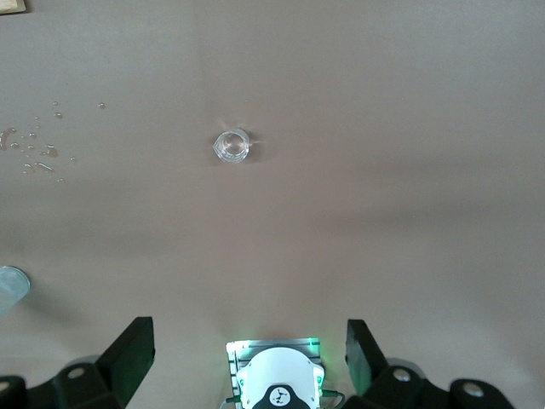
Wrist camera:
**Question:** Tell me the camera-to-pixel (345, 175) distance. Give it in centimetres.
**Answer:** 56.9cm from the camera.

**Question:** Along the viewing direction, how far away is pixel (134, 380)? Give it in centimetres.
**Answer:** Close to 12.9cm.

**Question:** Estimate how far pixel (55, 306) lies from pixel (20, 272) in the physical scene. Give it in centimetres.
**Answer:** roughly 9.5cm

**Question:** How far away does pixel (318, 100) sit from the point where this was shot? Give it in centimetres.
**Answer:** I'd estimate 52.5cm.

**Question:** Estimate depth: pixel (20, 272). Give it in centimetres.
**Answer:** The camera is 63.3cm from pixel (20, 272).

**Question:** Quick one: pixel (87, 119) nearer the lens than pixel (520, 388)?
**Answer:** Yes

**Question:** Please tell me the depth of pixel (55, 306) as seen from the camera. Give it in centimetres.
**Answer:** Maybe 66.6cm.

